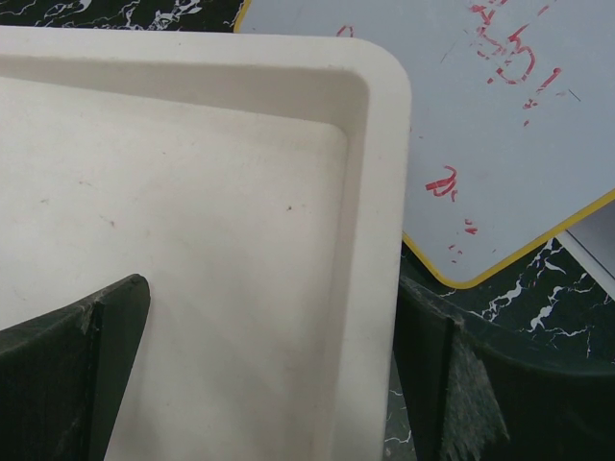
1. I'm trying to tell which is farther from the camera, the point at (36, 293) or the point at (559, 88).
the point at (559, 88)
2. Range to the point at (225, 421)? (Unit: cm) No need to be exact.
approx. 14 centimetres
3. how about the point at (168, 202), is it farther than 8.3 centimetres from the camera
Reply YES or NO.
YES
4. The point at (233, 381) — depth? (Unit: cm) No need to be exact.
approx. 14 centimetres
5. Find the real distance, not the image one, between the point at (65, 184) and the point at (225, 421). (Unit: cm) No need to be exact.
approx. 11 centimetres
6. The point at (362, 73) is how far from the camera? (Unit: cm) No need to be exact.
approx. 14 centimetres
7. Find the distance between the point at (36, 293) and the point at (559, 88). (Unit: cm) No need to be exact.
approx. 33 centimetres
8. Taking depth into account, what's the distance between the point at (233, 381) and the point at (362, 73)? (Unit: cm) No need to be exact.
approx. 11 centimetres
